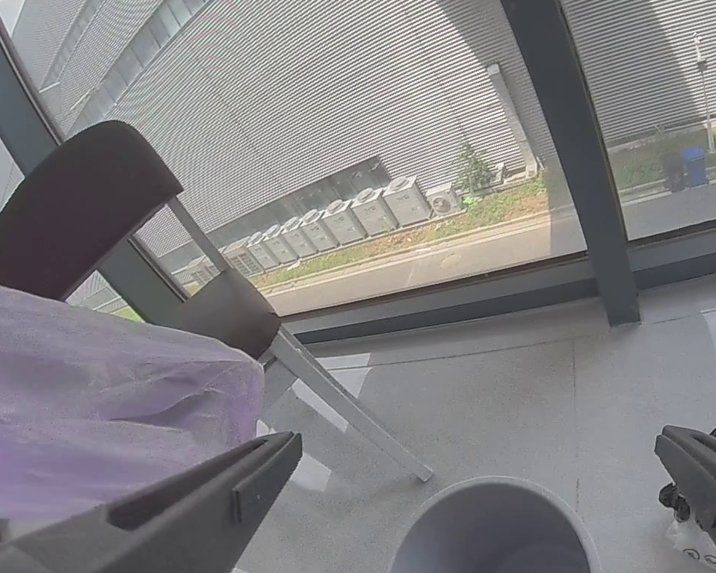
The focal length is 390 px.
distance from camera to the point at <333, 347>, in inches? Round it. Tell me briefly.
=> The estimated depth of the point at <333, 347> from the camera is 46 in.
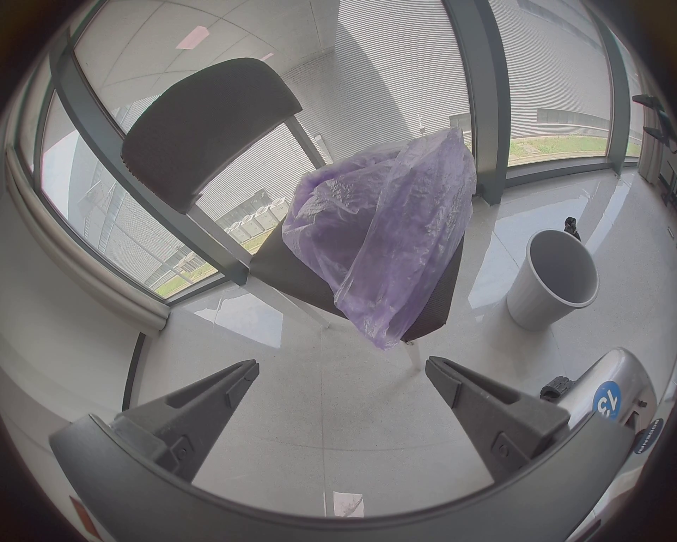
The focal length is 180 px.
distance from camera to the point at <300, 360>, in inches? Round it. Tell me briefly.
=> The estimated depth of the point at <300, 360> from the camera is 26 in.
